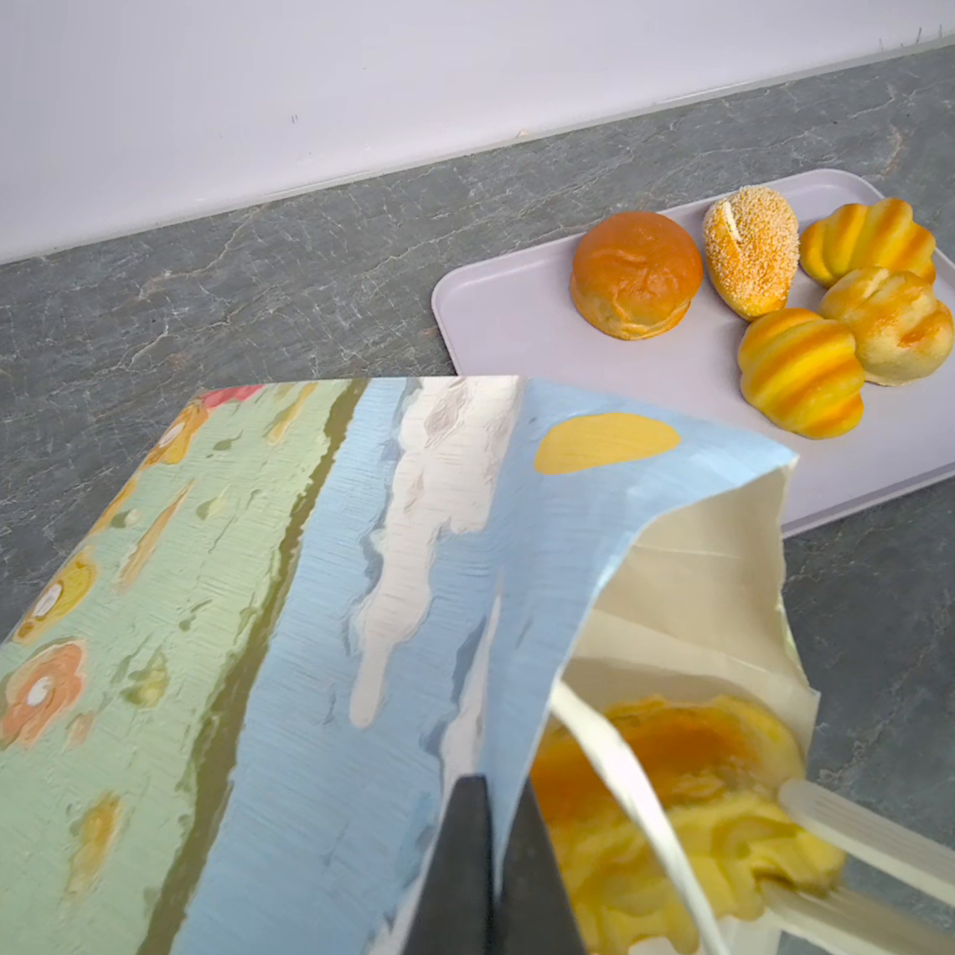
[request] open gripper how much for the round brown bun @ (640, 266)?
[reply] 88 mm
